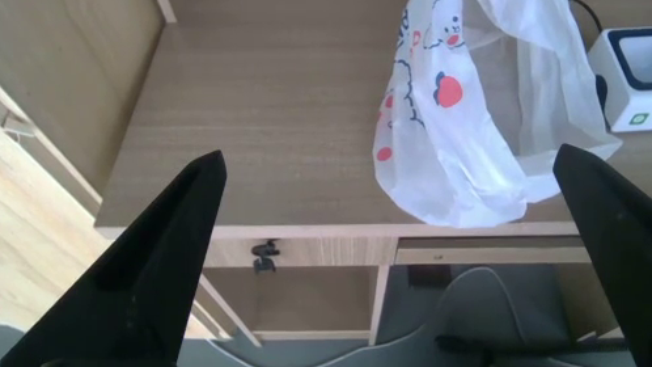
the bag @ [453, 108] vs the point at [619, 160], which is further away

The point at [619, 160]

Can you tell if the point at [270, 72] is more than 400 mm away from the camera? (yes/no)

Yes

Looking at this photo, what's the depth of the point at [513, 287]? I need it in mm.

1127 mm

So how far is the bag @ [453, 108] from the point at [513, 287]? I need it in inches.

36.2 in

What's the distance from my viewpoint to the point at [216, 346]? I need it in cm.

108.7 cm

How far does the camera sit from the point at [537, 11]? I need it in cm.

48.9 cm

